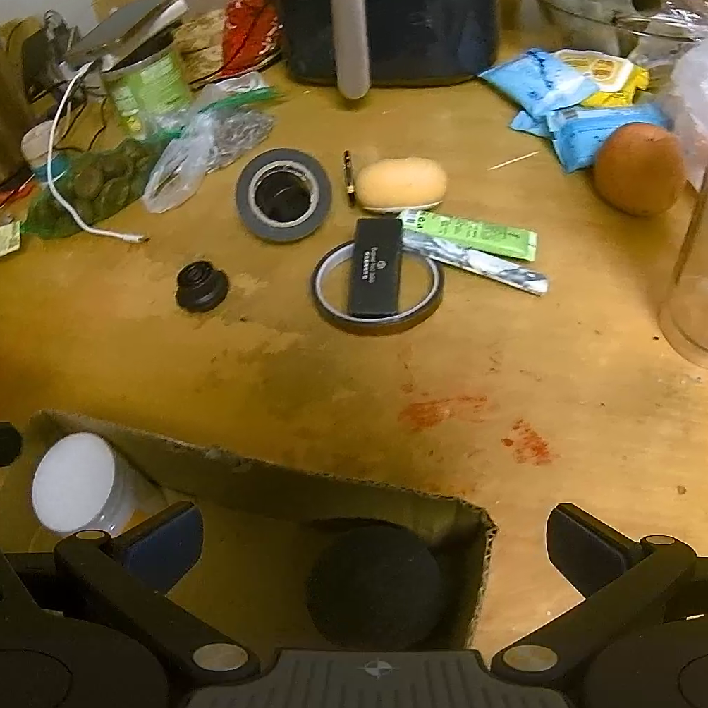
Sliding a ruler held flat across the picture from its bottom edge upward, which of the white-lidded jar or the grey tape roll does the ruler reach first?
the white-lidded jar
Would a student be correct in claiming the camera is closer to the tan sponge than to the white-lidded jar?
no
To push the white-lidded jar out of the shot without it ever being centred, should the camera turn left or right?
right
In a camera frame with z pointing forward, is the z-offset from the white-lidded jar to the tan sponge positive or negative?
positive
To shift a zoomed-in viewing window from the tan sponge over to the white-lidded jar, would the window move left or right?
left
